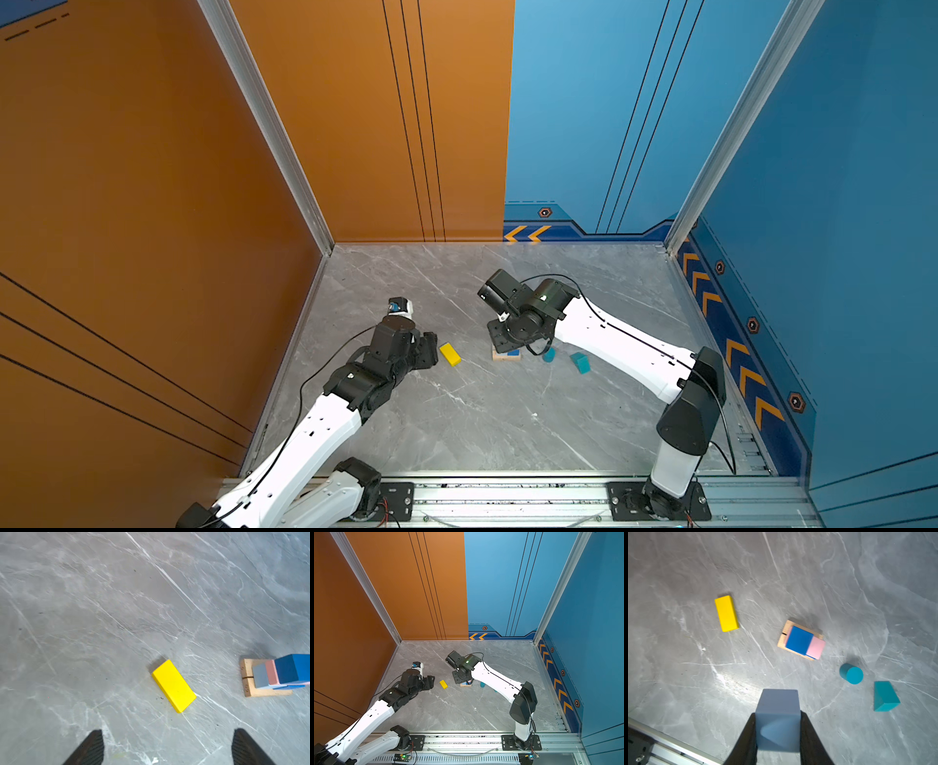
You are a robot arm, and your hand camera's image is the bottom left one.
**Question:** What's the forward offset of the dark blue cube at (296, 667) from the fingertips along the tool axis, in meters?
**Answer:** Approximately 0.121 meters.

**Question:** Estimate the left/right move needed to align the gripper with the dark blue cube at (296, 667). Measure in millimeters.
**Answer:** Looks like 149 millimeters to the right.

